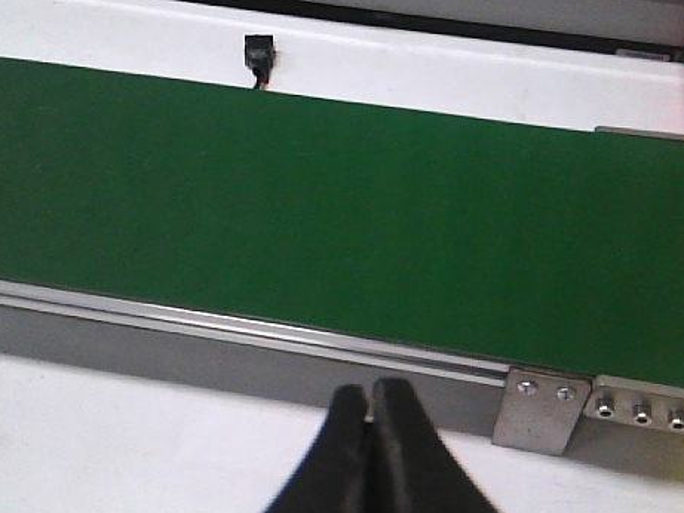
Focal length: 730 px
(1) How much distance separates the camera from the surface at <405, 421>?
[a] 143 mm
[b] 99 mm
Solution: b
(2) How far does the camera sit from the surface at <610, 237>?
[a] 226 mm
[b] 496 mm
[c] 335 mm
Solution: c
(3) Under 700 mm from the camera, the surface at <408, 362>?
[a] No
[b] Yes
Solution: b
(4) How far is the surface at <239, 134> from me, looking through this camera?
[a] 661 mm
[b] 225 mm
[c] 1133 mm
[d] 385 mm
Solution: d
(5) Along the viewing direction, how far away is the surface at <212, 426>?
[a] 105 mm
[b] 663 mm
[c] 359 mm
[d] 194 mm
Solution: c
